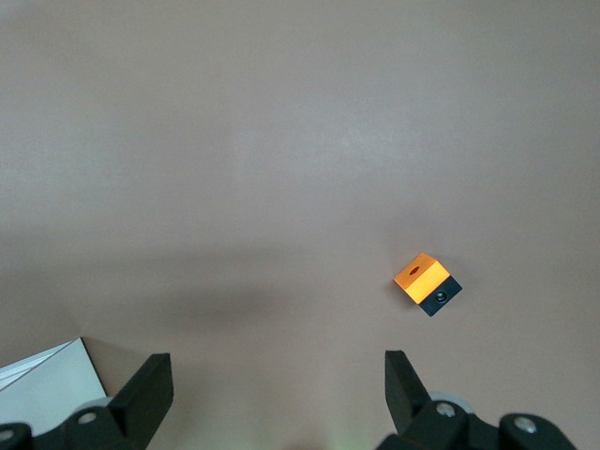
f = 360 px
Operator: How far does the spot at pixel column 575, row 281 lie from the point of view of this shot? Reply in plain English.
Robot: Estimated at 66cm.
Operator: the depth at the spot at pixel column 86, row 163? Reply in plain English.
Robot: Roughly 63cm from the viewpoint.
Operator: The spot at pixel column 308, row 375 is how far from the camera? Reply in plain English.
Robot: Approximately 68cm.
Operator: What's the depth to the spot at pixel column 335, row 255? Reply in plain English.
Robot: Estimated at 65cm.
